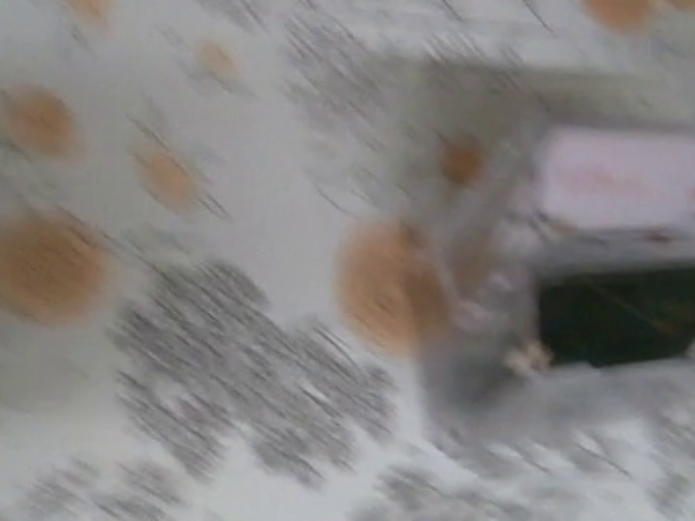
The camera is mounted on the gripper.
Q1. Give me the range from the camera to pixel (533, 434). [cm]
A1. It's 26.2 centimetres away.

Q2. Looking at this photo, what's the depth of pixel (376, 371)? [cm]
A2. Somewhere near 23.9 centimetres.

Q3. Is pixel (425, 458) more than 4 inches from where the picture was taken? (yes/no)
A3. yes

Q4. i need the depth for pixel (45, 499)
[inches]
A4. It's 7.3 inches away.

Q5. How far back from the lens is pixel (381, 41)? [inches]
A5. 10.7 inches.

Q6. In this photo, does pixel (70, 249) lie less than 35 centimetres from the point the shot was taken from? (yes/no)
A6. yes

